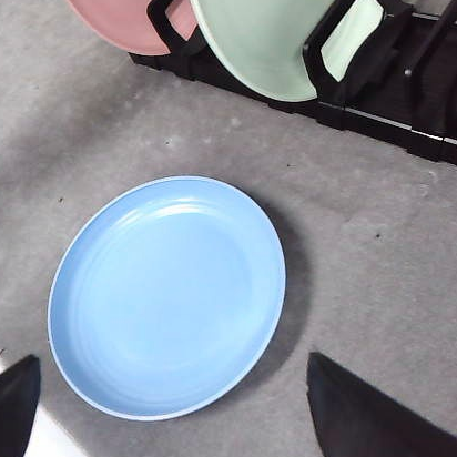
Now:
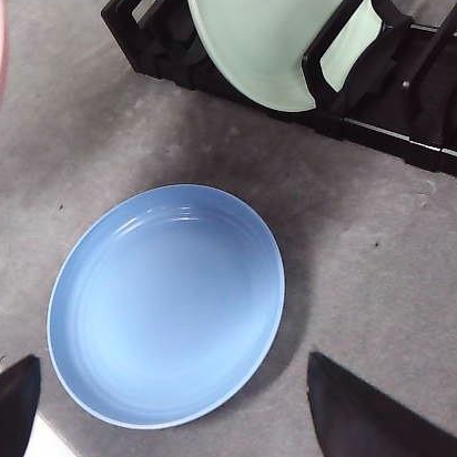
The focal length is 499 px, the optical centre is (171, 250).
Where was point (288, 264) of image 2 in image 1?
[289, 256]
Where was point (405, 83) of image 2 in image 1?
[407, 72]
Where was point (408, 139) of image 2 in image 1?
[410, 128]
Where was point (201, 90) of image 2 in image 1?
[201, 81]
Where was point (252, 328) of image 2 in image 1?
[253, 320]
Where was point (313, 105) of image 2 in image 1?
[314, 95]
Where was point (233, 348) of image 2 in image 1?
[234, 340]
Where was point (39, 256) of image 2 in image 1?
[39, 249]
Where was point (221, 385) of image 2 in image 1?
[222, 376]
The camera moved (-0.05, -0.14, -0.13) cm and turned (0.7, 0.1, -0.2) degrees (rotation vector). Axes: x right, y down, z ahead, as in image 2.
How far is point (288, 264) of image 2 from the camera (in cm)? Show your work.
In image 1: (289, 256)
Lens distortion: small
With the camera's turn undone = (289, 256) rotated by (-0.7, -0.1, 0.2) degrees = (288, 263)
Shift in y = 263 - 264 = -1 px, too small to triangulate
Depth: about 38.2 cm
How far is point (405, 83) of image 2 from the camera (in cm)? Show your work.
In image 1: (407, 72)
Lens distortion: small
With the camera's turn undone = (407, 72) rotated by (-0.7, -0.1, 0.2) degrees = (406, 80)
Shift in y = 80 - 83 = -3 px, too small to triangulate
Depth: about 32.6 cm
